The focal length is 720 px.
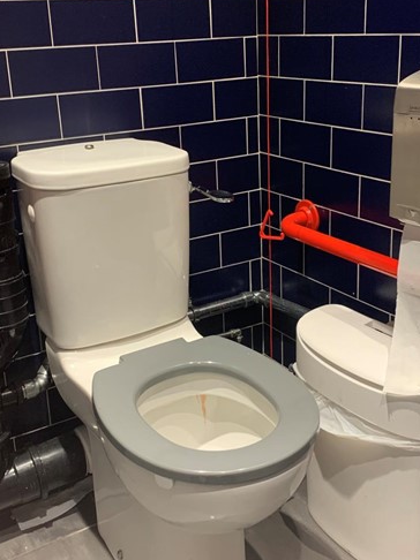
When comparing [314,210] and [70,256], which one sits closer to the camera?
[70,256]

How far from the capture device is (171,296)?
174cm

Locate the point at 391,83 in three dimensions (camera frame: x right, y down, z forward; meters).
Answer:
(0.41, -0.44, 1.58)

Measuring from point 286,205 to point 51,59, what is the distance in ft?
2.45

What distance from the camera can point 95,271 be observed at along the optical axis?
1.63 metres

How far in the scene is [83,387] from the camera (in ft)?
5.16

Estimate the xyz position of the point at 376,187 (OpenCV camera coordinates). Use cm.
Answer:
(40, -22, 169)

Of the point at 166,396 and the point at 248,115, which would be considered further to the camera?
the point at 248,115

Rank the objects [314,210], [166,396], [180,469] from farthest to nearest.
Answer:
[314,210]
[166,396]
[180,469]

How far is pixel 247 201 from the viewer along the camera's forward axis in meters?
2.07

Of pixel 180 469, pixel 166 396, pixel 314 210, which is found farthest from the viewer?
pixel 314 210

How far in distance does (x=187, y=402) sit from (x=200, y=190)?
580 millimetres

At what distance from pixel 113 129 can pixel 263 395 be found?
2.56 feet

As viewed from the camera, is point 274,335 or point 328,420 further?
point 274,335

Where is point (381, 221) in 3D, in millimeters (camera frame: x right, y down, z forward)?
(412, -140, 1707)

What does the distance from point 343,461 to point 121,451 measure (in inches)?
22.9

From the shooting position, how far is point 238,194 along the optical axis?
80.3 inches

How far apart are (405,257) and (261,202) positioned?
69 centimetres

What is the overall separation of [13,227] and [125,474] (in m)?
0.61

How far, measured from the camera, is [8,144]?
168 centimetres

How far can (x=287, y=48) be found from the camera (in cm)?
187

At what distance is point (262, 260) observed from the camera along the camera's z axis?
2.16m

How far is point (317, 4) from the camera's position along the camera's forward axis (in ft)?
5.65
